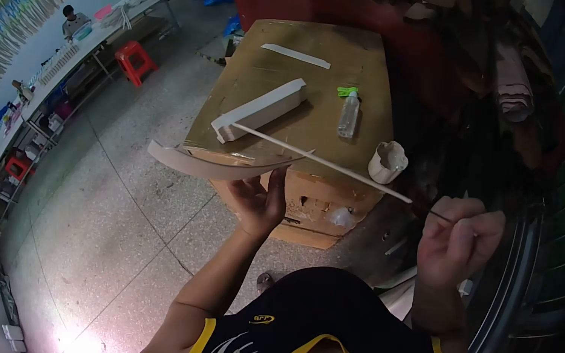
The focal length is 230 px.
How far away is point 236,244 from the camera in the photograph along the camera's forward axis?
0.343 metres

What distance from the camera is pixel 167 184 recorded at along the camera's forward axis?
154.0cm

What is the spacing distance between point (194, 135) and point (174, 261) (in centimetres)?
112.7

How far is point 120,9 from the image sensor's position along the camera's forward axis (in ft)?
5.177

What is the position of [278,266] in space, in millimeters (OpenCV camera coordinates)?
(-11, 530, 1289)

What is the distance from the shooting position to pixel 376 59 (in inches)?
25.02

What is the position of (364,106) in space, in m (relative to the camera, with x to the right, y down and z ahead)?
(0.217, -0.177, 0.554)

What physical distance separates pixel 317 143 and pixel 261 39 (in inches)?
17.93

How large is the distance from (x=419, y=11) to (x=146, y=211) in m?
1.857

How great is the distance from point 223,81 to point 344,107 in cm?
34.8

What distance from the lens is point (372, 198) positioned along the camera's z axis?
1.674 feet

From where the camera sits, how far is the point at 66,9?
1.332m

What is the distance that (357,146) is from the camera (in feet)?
1.683

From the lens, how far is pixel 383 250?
1.168 metres

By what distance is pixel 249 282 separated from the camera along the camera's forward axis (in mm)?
1259

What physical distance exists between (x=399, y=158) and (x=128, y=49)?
8.382ft

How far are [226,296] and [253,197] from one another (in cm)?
19.2

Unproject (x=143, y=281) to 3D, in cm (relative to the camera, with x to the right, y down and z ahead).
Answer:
(-90.7, 73.9, 123.6)
